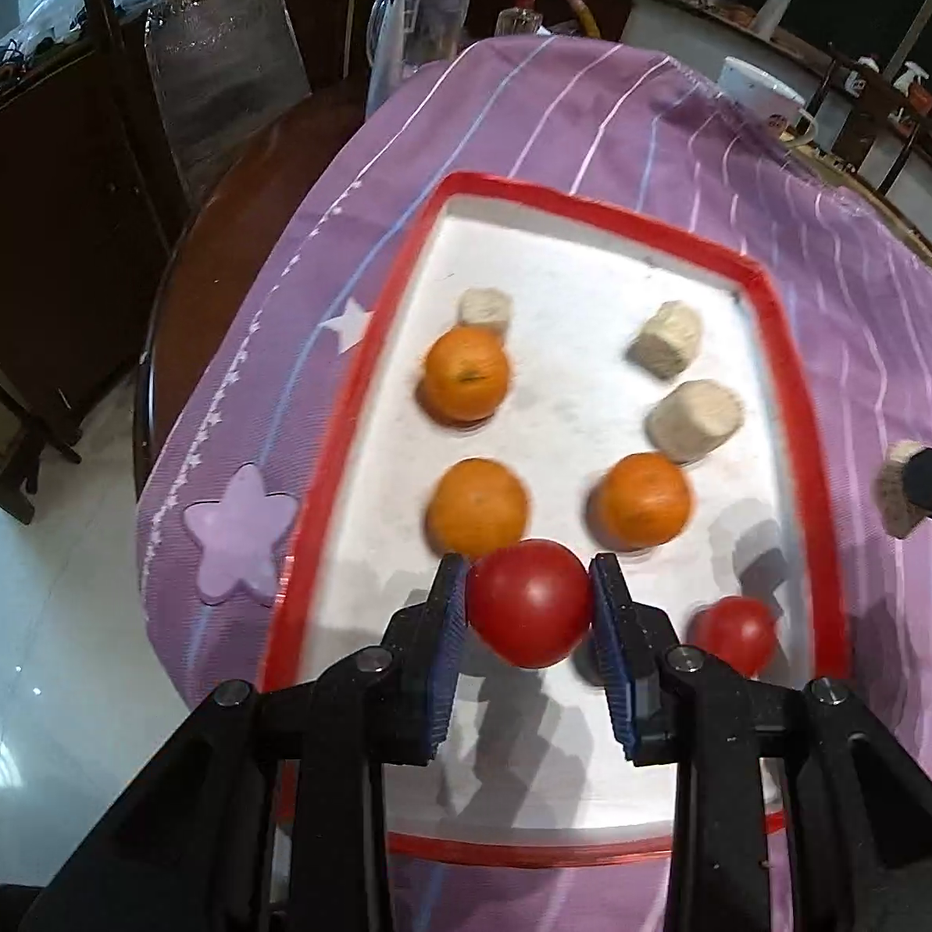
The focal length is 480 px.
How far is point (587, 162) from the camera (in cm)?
28.8
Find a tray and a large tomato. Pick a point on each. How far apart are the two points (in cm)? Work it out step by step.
Tray: at (790, 354), depth: about 23.1 cm
Large tomato: at (530, 602), depth: about 10.5 cm
Difference across the image: about 16.5 cm
Depth difference = 23.1 - 10.5 = 12.6 cm
Distance = sqrt(difference across the image^2 + depth difference^2) = sqrt(16.5^2 + 12.6^2) = 20.8 cm
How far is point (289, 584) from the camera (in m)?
0.124
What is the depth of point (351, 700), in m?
0.066
